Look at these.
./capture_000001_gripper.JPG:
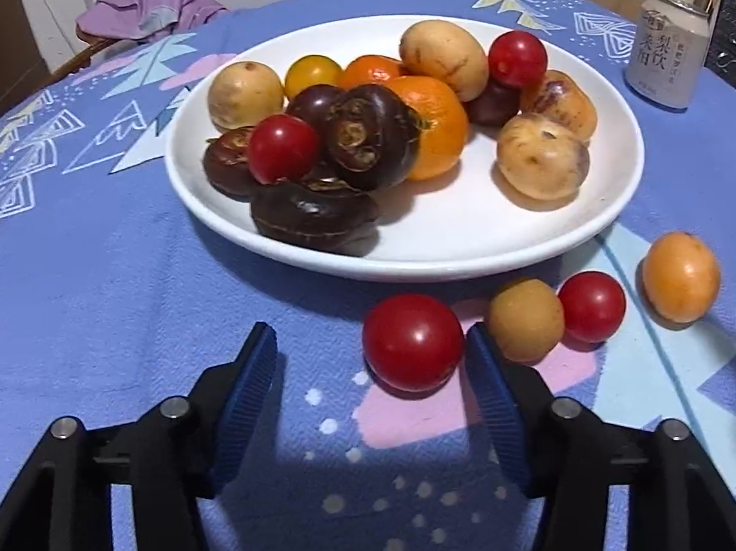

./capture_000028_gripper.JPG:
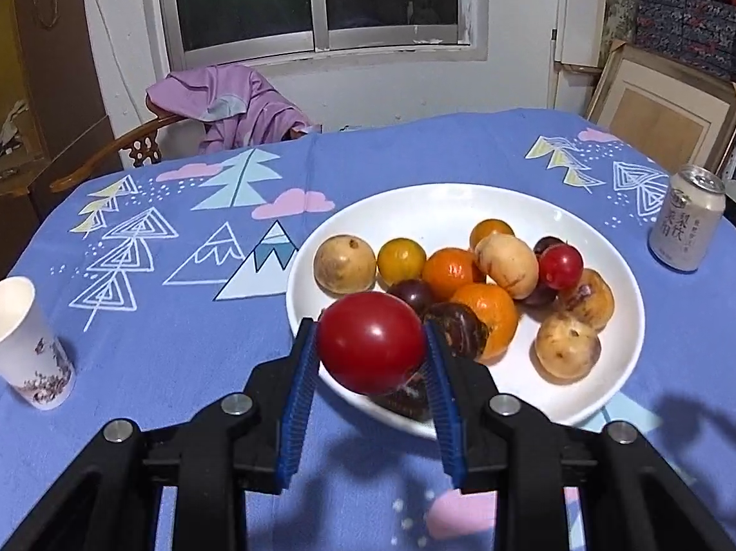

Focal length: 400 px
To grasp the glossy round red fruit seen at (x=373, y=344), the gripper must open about 3.0 cm.
